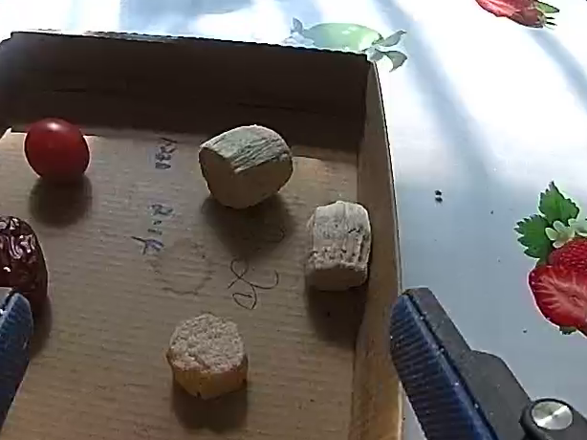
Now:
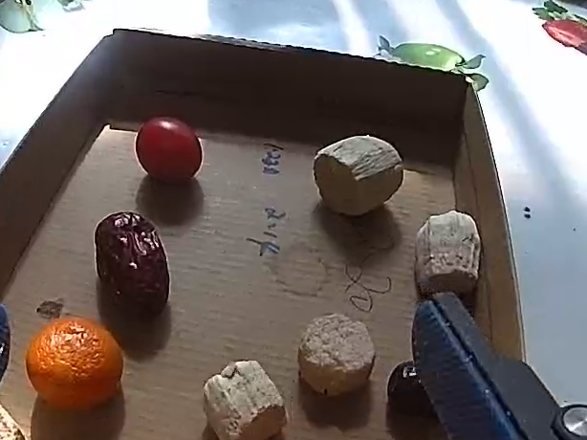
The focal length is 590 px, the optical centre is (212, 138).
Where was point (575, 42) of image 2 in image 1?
[508, 11]
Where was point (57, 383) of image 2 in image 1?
out of view
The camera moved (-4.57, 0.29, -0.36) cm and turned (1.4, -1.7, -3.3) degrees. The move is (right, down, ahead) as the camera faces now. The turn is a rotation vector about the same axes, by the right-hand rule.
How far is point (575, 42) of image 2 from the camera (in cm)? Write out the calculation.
In image 1: (508, 11)
Lens distortion: too large to triangulate
Estimated depth ≈ 39.6 cm
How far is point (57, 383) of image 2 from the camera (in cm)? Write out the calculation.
In image 1: out of view, so can't triangulate
Estimated depth ≈ 18.2 cm
